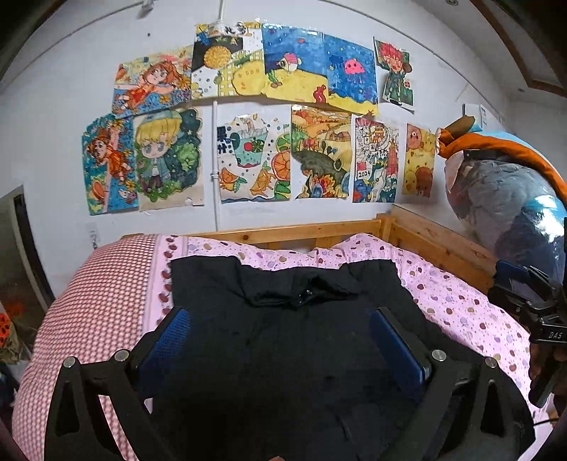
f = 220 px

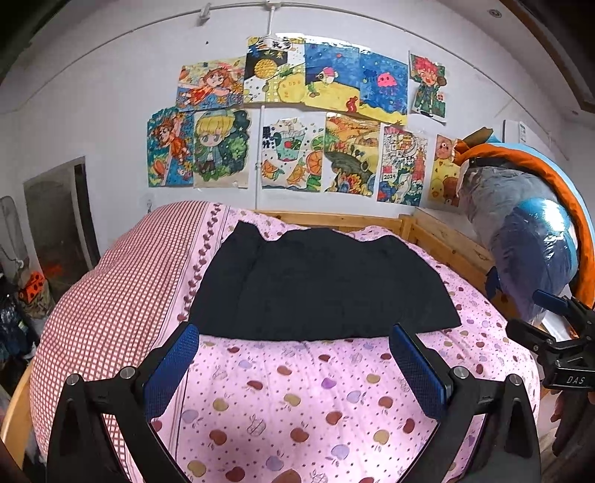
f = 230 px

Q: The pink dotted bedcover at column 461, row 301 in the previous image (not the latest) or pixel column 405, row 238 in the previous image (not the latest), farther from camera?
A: Pixel column 405, row 238 in the previous image (not the latest), by depth.
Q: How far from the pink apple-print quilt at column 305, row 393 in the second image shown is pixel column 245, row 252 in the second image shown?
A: About 0.300 metres, straight-line.
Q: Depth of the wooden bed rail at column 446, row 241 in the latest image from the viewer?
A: Maybe 0.767 metres.
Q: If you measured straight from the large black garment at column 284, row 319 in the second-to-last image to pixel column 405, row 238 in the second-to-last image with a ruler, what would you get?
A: Just about 0.715 metres.
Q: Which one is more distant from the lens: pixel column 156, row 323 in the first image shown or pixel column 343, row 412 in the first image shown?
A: It's pixel column 156, row 323 in the first image shown.
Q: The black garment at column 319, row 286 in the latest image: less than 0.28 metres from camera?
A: no
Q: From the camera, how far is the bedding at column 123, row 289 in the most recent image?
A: 0.333 metres or so.
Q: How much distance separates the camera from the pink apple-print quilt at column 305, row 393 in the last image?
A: Estimated at 0.247 metres.
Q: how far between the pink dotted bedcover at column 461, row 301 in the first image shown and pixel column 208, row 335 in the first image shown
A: 0.543 metres
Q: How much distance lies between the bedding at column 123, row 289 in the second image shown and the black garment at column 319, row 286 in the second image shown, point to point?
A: Estimated: 0.361 metres.
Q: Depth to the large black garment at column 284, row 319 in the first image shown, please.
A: It's about 0.340 metres away.
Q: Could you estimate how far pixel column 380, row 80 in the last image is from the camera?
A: I'd estimate 0.750 metres.
